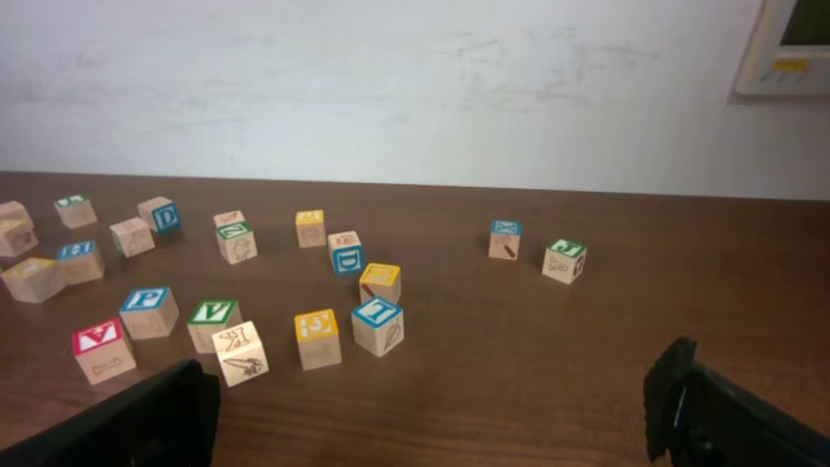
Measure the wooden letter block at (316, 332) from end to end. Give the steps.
True span ≈ 4.2 cm
Opposite edges: (313, 313), (323, 366)
Span in the image = √((323 - 313)² + (366 - 313)²) = 54 px
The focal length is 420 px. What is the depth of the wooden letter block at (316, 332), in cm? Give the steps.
Depth = focal length × true span / span in the image = 420 × 4.2 / 54 = 32.7 cm
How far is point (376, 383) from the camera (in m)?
0.314
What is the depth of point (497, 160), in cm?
61.9
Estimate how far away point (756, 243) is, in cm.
49.2
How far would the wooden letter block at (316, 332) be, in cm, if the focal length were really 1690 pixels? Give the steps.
Depth = focal length × true span / span in the image = 1690 × 4.2 / 54 = 131.4 cm
